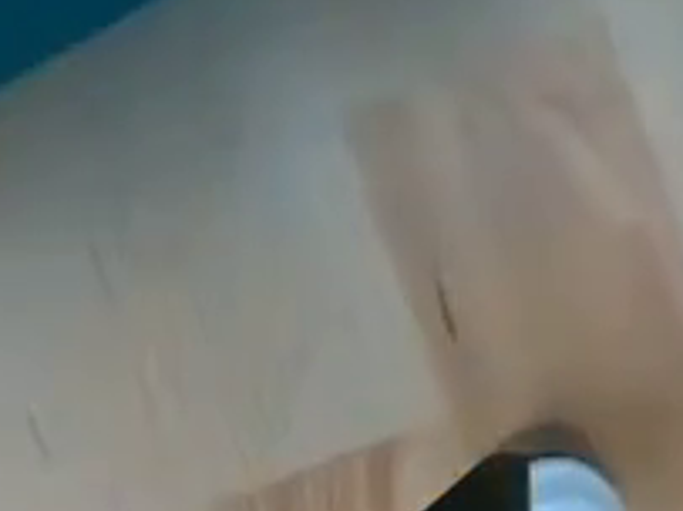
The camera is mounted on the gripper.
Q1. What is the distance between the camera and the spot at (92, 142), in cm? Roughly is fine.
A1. 17cm

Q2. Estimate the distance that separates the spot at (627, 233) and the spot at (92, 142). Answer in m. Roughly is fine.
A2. 0.08m

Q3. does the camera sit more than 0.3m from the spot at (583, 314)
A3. No

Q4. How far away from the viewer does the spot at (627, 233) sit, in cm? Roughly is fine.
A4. 16cm

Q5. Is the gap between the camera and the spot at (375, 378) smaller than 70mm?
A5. No

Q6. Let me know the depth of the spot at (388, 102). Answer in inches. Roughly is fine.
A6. 7in

